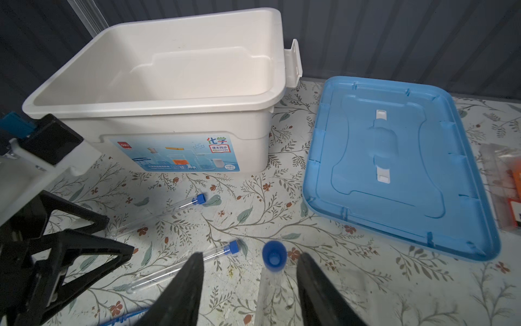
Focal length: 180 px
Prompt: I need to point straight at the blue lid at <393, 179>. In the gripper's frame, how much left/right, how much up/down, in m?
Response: right: 0.234 m; down: 0.073 m

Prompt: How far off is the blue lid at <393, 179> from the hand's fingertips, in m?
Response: 0.308 m

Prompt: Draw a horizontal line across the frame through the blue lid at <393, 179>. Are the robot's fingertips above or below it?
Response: below

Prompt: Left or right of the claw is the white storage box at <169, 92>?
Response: left

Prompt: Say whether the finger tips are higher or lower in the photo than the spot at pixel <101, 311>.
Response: higher

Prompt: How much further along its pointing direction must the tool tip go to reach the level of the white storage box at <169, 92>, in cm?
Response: 38.7 cm

